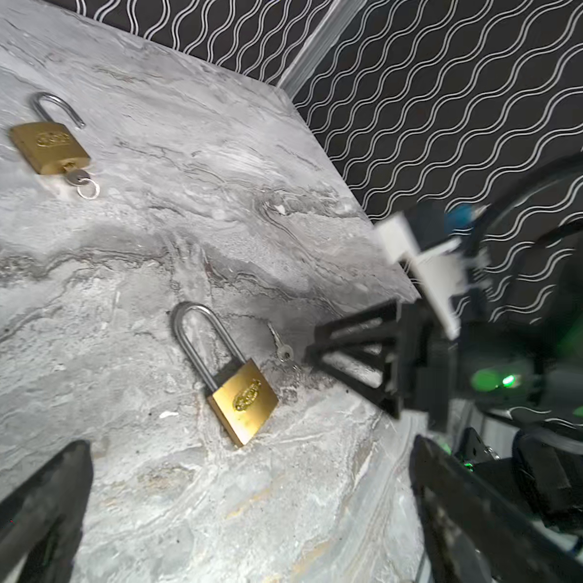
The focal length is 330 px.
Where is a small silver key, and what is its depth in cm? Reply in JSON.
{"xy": [282, 349], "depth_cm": 34.9}
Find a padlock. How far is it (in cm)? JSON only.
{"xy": [243, 402], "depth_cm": 26.9}
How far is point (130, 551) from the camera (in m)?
0.191
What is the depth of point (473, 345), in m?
0.229
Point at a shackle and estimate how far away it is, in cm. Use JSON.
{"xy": [185, 306], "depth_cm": 29.0}
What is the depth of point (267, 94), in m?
0.697
